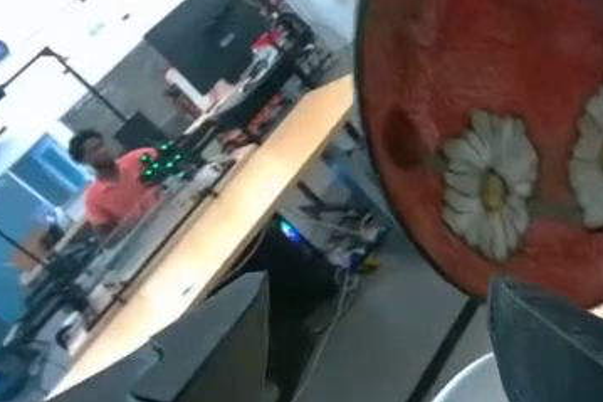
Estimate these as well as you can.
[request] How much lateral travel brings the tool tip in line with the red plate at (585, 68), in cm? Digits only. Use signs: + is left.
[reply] -11.7
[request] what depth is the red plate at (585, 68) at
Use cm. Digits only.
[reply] 27.1
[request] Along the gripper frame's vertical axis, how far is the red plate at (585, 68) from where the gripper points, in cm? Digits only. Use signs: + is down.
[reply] -2.5
